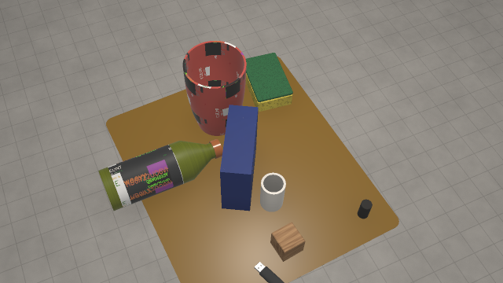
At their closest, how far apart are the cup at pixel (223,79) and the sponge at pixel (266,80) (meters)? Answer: 0.032
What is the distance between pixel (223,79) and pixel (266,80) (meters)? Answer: 0.084
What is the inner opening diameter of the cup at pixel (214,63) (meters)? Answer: 0.092
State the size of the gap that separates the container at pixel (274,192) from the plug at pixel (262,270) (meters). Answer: 0.088
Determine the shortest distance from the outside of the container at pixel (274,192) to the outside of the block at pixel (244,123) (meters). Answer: 0.014
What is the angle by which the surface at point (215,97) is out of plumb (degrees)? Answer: 1
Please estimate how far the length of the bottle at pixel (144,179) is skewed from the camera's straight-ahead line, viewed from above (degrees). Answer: 63
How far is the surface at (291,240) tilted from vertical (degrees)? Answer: 90
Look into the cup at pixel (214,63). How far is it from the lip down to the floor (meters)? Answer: 0.140
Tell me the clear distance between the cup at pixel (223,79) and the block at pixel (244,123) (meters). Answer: 0.009
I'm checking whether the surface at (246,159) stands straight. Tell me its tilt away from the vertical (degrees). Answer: 90
